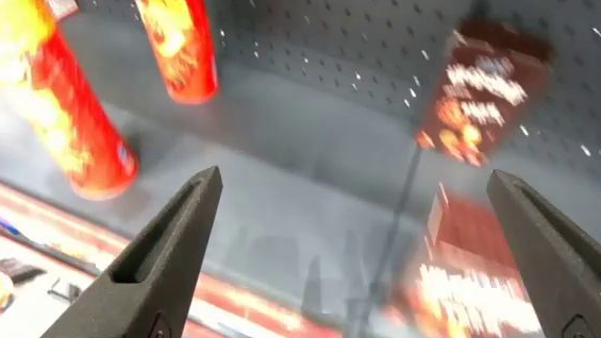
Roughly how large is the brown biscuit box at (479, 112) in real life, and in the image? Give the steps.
Actual span ≈ 16.1 cm
Edges: (463, 159), (510, 28)
Span in pixels = √((510 − 463)² + (159 − 28)²) = 139 px
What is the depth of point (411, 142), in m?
0.462
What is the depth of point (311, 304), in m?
0.327
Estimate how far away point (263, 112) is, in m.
0.469
